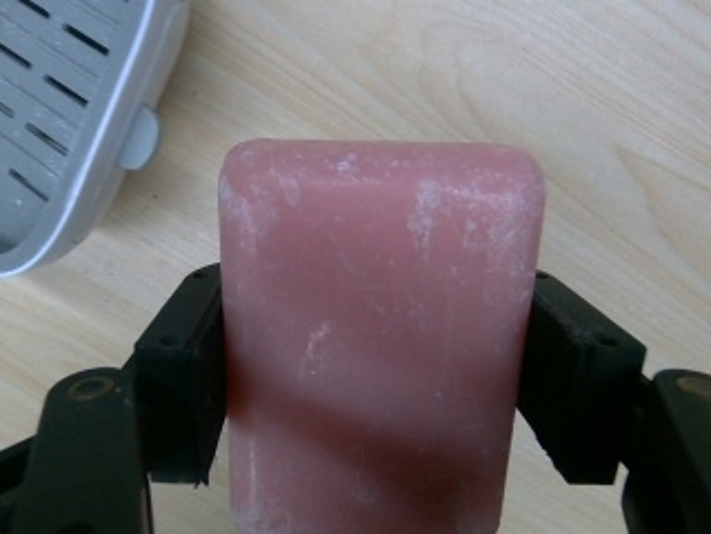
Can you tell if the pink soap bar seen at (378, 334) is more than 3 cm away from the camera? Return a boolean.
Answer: True
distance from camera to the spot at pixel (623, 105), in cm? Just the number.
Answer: 18.2
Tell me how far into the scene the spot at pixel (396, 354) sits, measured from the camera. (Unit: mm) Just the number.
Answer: 75
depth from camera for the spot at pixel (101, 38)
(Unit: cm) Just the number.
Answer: 13.9
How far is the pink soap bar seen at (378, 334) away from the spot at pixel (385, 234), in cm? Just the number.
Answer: 1.5
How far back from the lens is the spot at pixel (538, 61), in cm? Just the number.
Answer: 17.8
